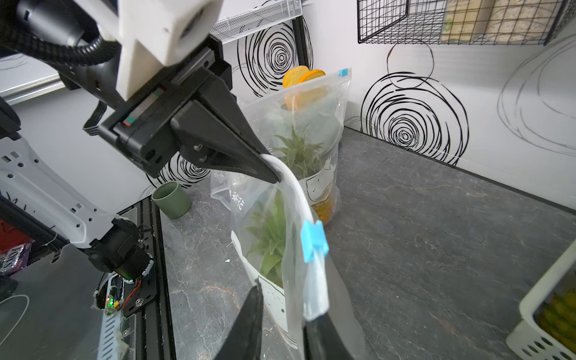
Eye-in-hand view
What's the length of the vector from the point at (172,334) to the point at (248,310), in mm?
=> Somewhere around 424 millimetres.
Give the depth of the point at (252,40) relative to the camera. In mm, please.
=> 706 millimetres from the camera.
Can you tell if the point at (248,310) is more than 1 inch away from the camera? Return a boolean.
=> true
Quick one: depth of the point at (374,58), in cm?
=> Somewhere near 58.6 centimetres.
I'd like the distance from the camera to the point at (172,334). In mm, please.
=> 377 millimetres from the camera.
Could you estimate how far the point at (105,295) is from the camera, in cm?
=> Around 46.3 centimetres.
